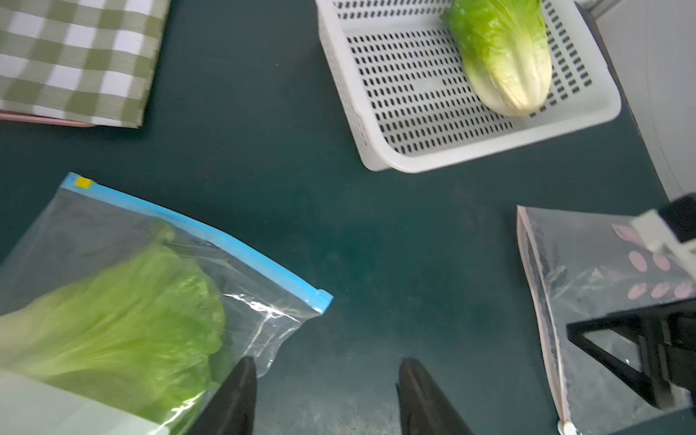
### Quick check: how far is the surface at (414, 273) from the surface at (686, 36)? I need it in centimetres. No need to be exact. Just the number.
65

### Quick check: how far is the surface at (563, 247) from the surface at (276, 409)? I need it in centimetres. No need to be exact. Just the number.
40

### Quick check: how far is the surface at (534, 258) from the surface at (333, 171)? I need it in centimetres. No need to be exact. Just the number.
27

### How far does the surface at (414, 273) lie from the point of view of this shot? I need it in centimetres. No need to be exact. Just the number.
36

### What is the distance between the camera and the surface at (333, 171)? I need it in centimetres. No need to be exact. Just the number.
36

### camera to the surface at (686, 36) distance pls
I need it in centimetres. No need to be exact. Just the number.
56

